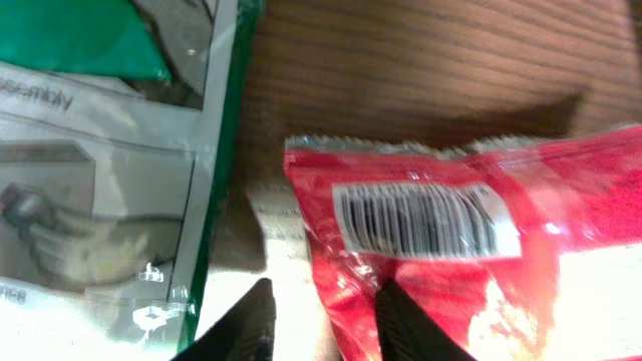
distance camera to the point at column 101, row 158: 62 millimetres
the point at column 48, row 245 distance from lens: 67 millimetres
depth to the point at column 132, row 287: 74 millimetres
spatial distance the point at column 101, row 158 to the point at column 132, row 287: 31 millimetres
